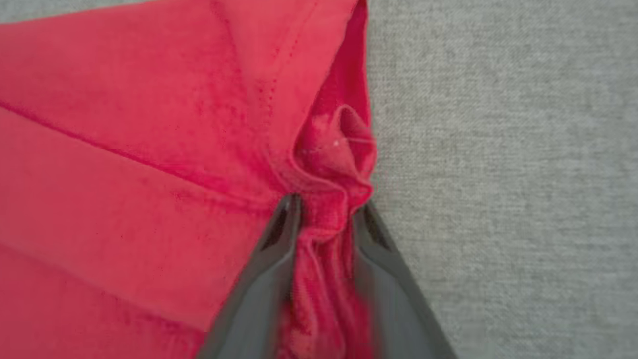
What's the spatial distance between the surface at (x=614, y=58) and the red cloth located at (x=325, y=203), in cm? Around 10.1 cm.
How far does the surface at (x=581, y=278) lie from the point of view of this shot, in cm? Around 8.9 cm.
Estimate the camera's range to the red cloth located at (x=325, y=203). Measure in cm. Around 9.0 cm.
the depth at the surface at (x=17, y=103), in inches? Around 4.4 in.
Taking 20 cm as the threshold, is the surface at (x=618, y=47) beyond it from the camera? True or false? False.
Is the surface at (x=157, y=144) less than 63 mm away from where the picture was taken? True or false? False.
